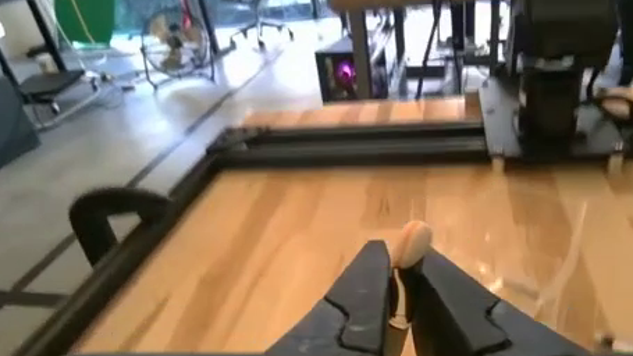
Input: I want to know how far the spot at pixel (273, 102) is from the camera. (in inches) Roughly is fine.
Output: 129 in
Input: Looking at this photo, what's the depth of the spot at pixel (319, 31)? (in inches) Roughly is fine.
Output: 177 in
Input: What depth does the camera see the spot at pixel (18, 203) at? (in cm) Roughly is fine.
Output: 254 cm
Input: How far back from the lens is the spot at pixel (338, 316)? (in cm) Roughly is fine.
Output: 7 cm
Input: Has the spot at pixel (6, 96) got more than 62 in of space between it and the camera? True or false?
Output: true
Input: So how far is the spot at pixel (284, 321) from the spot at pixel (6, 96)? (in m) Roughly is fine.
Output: 3.44 m
